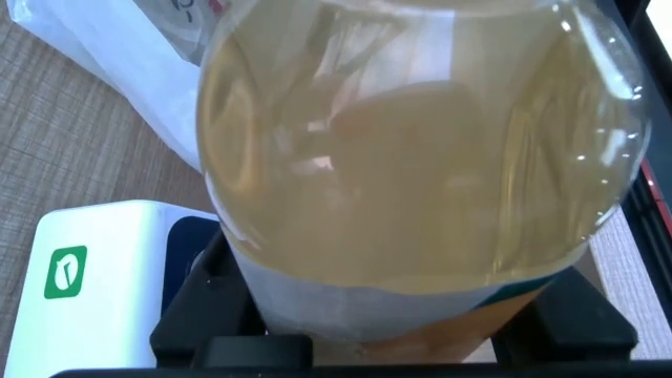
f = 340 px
the surface at (130,176)–the surface at (59,274) distance = 2.8 inches
the surface at (119,284)–the surface at (166,104) distance = 3.0 inches
the surface at (75,181)–the surface at (37,326) distance = 2.7 inches
camera range to the surface at (75,181) = 6.5 inches
estimated depth of the surface at (119,284) = 4.9 inches
the surface at (37,326) z distance from camera = 5.1 inches
